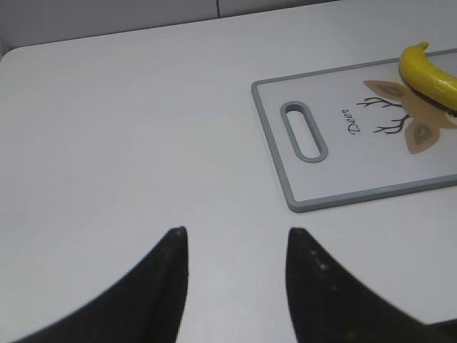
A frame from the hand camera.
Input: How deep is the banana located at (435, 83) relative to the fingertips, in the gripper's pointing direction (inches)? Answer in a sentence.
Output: For the fingertips to be even with the banana located at (435, 83), the arm must advance 14.1 in.
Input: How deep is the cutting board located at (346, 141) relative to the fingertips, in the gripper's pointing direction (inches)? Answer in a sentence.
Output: For the fingertips to be even with the cutting board located at (346, 141), the arm must advance 12.5 in.
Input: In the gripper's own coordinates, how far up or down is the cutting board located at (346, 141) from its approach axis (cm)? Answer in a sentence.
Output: The up/down offset of the cutting board located at (346, 141) from the tool axis, in the tool frame, is 5.8 cm down.
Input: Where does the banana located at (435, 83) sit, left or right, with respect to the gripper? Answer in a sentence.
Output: To bring the tool in line with the banana located at (435, 83), nudge it right.
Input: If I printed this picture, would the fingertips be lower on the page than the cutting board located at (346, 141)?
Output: Yes.
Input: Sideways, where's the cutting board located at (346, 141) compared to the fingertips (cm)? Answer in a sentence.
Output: I need to move sideways to line up with the cutting board located at (346, 141), and the move is 14.1 cm right.
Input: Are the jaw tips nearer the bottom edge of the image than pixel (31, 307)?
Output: No.
